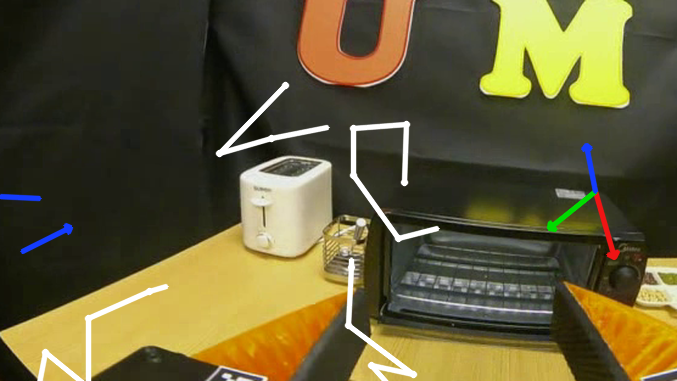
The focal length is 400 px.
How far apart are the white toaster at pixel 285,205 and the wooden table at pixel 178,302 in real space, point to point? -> Around 25.8 cm.
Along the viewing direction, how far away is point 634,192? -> Around 66.5 cm.
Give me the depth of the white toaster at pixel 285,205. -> Around 64.6 cm.
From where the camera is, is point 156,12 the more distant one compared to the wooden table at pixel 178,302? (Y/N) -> Y.
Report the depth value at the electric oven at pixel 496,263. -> Around 58.8 cm.
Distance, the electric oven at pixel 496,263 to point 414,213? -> Around 24.6 cm.
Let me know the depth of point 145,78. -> Around 77.5 cm.
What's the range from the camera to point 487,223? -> Around 40.7 cm.
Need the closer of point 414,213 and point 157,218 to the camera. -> Point 414,213.
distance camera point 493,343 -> Around 44.6 cm.
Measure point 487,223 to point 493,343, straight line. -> Around 19.6 cm.
